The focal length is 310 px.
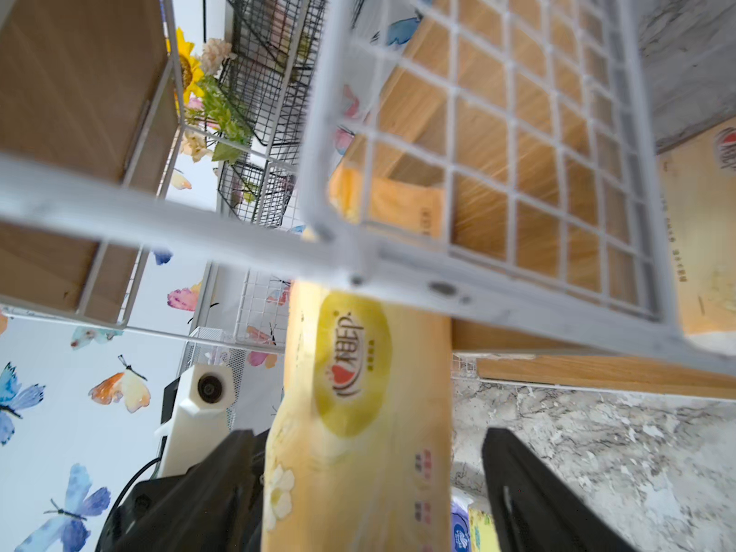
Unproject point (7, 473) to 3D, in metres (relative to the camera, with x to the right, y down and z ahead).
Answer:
(-0.660, 0.336, 0.548)

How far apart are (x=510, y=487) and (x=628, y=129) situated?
8.9 cm

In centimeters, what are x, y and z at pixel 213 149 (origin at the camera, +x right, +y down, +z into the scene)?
(-24.5, -18.6, 48.0)

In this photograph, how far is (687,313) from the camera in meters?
0.204

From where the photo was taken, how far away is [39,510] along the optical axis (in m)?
0.550

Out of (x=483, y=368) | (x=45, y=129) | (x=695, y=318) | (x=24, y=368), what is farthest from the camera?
(x=24, y=368)

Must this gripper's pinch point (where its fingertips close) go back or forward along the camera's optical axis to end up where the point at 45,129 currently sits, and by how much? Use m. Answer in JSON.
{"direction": "forward", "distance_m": 0.020}

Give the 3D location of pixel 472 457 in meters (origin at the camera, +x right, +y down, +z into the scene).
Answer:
(0.136, 0.222, 0.409)

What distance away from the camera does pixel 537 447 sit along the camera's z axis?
336 millimetres

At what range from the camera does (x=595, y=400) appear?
0.295 m

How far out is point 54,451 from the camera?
58.5 cm

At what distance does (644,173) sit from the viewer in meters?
0.074

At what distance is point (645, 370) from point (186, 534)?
0.324m

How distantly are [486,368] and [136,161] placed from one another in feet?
1.335

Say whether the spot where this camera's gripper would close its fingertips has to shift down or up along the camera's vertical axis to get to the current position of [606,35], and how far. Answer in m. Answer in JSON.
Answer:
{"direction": "up", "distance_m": 0.110}

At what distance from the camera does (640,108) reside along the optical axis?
78 mm

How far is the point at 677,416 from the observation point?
24.3cm

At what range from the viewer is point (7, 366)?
1.945 ft

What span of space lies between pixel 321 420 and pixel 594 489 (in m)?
0.326

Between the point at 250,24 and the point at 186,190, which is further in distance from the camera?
the point at 186,190

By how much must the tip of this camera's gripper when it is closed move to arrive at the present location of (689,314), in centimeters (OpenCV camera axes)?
(20.8, -2.7, 10.8)

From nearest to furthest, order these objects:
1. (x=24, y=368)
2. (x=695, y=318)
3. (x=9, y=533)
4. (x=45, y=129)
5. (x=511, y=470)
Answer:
(x=511, y=470)
(x=45, y=129)
(x=695, y=318)
(x=9, y=533)
(x=24, y=368)

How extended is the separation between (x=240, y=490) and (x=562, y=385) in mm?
334

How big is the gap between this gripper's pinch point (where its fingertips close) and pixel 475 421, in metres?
0.375

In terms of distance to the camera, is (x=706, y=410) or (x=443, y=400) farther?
(x=706, y=410)

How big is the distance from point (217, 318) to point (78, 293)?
65.8 cm

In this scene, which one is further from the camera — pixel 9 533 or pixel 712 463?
pixel 9 533
